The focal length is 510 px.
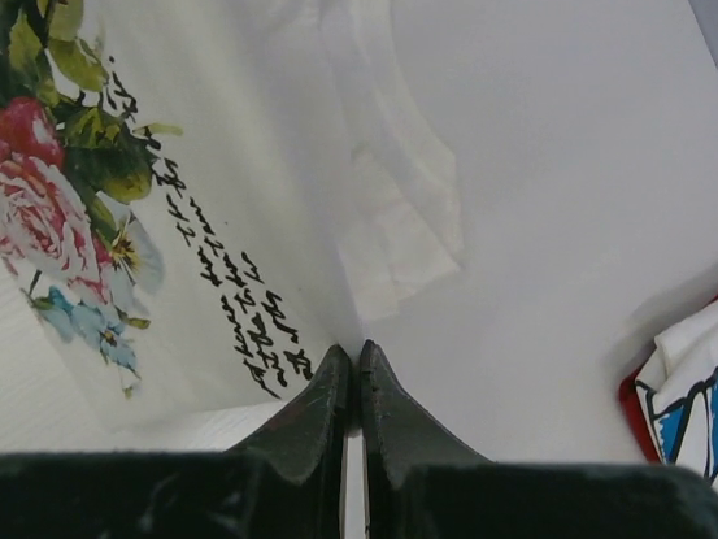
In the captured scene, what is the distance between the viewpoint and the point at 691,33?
0.45 meters

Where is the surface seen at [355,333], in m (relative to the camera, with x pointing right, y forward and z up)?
(-0.001, 0.145, -0.018)

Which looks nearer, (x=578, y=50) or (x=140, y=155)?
(x=140, y=155)

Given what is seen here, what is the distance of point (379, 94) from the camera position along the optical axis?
351 mm

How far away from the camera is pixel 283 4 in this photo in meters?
0.33

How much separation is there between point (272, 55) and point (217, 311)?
0.21 m

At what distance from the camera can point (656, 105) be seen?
432 mm

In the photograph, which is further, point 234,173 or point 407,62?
point 407,62

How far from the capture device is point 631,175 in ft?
1.38

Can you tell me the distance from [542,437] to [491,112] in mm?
252

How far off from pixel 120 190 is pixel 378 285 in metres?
0.20

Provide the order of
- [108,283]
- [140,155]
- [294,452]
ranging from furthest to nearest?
1. [108,283]
2. [140,155]
3. [294,452]

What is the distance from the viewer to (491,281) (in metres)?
0.38

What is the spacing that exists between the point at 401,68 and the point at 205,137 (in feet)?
0.80

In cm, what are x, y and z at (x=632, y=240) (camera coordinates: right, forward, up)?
(23.0, 42.1, 2.4)

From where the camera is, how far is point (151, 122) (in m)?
0.16

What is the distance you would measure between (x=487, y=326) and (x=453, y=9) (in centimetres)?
23.2

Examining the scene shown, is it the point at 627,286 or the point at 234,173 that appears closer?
the point at 234,173

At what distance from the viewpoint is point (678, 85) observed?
0.44 m

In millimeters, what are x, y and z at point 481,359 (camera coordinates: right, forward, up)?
(91, 373, -67)

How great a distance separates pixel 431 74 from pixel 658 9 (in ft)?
0.76

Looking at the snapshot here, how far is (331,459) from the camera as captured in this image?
0.07 m

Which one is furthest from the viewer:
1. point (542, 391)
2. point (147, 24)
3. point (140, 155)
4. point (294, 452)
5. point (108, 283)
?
point (542, 391)
